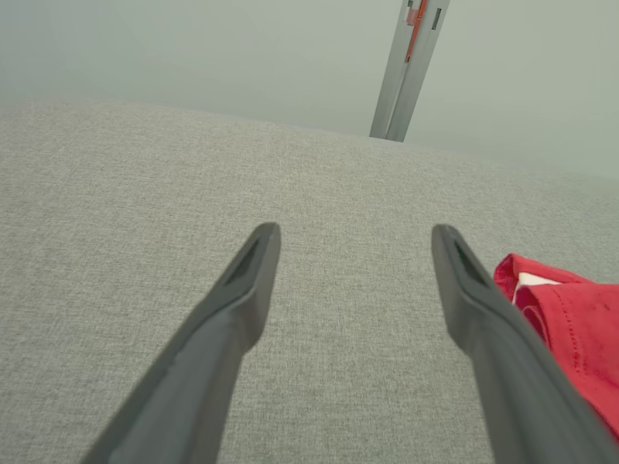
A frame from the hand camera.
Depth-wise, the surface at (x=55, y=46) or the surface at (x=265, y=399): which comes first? the surface at (x=265, y=399)
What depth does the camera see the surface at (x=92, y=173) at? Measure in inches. about 11.9 in
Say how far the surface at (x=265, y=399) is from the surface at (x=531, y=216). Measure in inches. about 11.7 in
